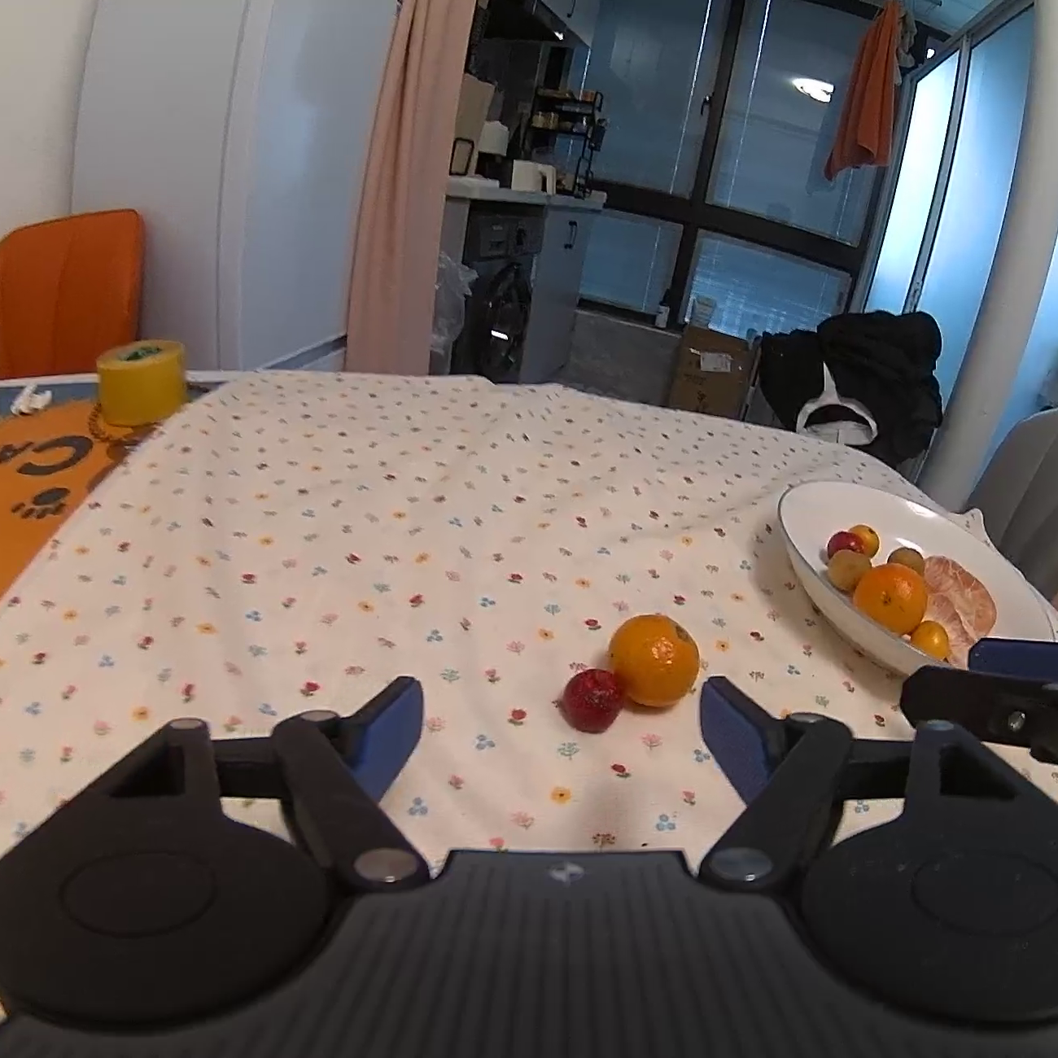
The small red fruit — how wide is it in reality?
24 mm.
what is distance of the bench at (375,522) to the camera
326 mm.
